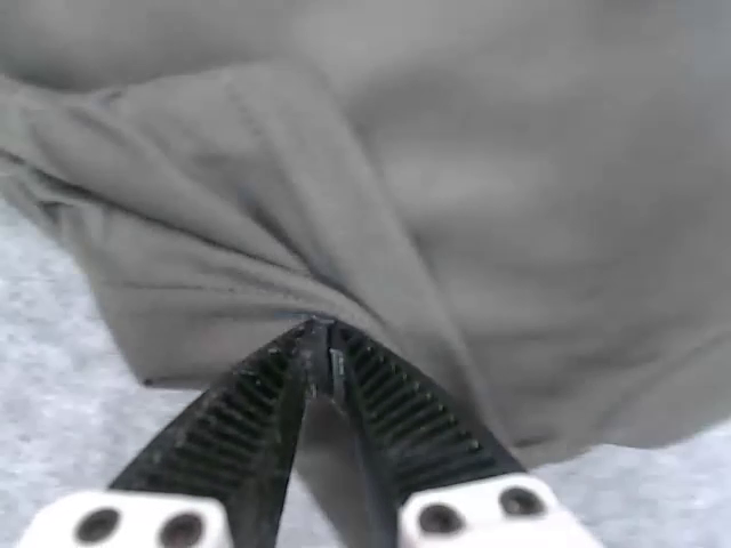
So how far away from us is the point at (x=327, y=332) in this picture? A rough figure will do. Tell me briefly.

About 13 centimeters from the camera.

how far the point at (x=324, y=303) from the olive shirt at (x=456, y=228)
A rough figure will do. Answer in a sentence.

It comes to 4 centimeters.

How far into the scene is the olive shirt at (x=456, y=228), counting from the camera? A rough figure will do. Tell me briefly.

12 centimeters or so.

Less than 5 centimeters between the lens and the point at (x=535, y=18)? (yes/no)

No.

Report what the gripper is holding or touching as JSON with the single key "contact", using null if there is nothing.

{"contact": "grey-brown fabric"}

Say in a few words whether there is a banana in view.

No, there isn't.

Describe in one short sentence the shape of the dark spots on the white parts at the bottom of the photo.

The dark spots are round.

